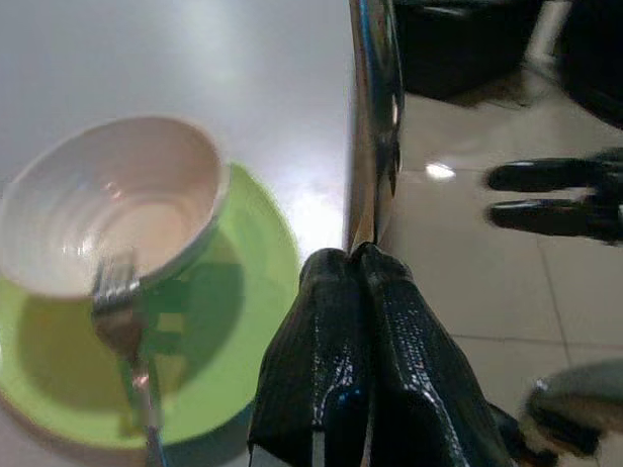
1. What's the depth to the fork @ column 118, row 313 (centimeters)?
I'd say 22.6 centimeters.
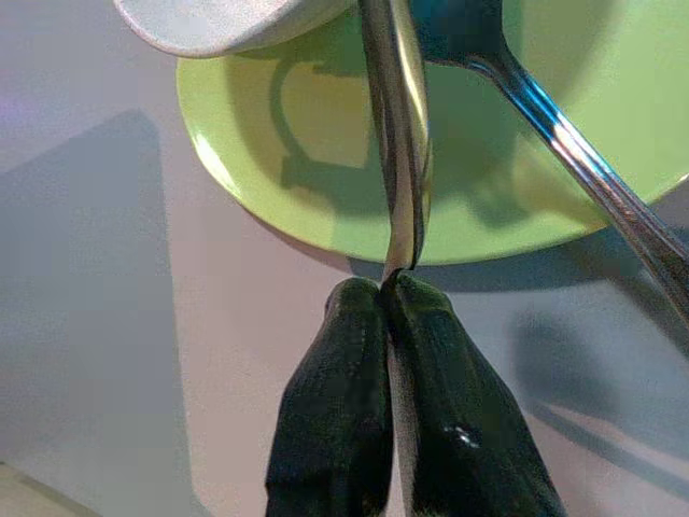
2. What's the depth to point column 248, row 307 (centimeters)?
I'd say 22.2 centimeters.
